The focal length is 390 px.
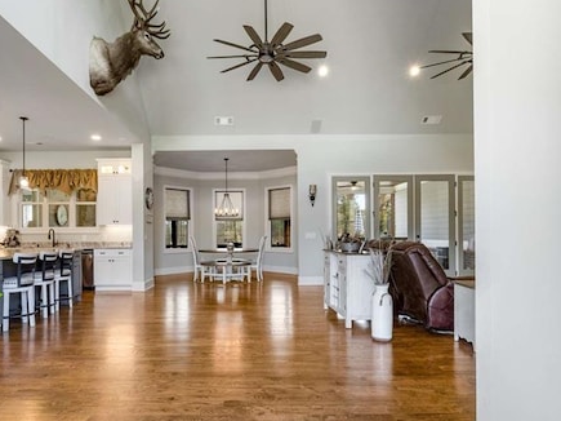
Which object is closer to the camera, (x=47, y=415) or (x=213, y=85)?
(x=47, y=415)

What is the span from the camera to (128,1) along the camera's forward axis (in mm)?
5101

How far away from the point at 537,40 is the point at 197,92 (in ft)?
19.5

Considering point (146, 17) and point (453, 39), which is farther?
point (453, 39)

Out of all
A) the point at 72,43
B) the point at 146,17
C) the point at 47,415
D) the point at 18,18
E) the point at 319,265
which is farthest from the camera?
the point at 319,265

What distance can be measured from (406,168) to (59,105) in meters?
6.43

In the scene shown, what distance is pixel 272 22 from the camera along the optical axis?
622cm

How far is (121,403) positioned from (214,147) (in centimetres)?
612

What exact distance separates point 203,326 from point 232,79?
14.4 feet

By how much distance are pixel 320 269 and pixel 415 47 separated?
14.2 feet

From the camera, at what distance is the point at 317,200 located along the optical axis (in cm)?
817

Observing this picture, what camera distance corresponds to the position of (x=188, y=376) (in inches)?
114

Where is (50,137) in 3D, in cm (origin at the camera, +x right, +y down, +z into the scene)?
(-413, -130, 668)

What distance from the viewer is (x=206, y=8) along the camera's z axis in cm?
592

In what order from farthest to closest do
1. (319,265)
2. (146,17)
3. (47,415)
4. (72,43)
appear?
(319,265)
(146,17)
(72,43)
(47,415)

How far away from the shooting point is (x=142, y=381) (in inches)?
109

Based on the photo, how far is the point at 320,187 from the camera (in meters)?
8.18

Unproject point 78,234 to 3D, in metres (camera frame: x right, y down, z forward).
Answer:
(-4.24, 0.50, 7.74)

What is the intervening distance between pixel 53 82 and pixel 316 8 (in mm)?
3961

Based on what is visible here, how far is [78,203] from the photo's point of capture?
7836mm

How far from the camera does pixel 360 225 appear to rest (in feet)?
26.8

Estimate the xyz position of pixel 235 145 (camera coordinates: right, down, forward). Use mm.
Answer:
(-958, -1322, 8015)

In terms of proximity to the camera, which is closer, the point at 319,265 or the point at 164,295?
the point at 164,295
